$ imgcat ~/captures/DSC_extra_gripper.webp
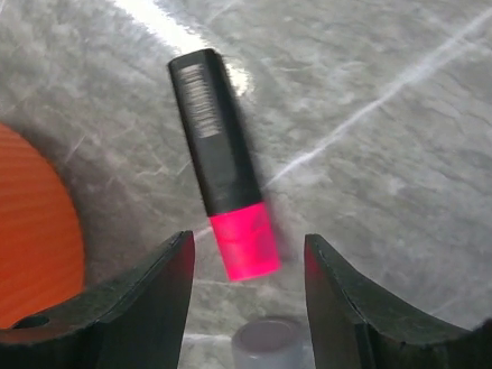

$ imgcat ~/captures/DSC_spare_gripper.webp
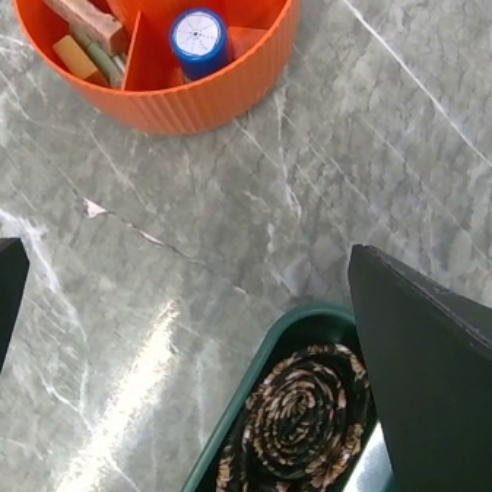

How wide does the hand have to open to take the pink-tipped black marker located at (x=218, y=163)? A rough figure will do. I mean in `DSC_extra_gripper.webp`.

1in

